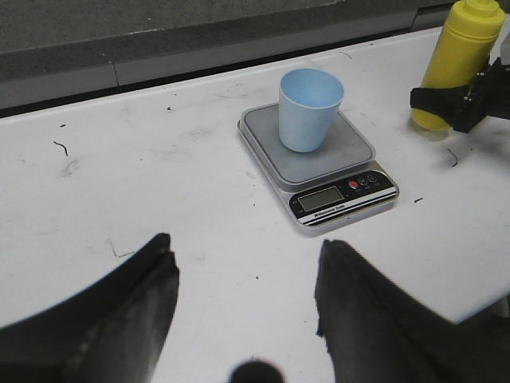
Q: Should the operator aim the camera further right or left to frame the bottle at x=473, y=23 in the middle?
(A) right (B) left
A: (A)
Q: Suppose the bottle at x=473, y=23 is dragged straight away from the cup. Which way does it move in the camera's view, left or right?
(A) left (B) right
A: (B)
